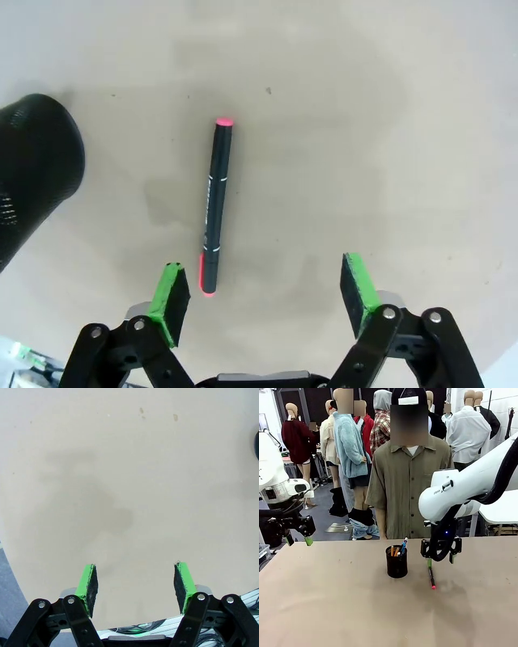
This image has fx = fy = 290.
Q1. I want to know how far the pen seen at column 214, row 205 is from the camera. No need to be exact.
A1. 17 centimetres

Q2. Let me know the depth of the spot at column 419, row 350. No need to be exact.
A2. 8 centimetres

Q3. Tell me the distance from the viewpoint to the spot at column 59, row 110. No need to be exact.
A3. 15 centimetres

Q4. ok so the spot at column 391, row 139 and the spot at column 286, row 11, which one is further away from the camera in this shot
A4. the spot at column 391, row 139

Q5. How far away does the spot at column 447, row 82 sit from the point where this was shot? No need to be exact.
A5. 14 centimetres

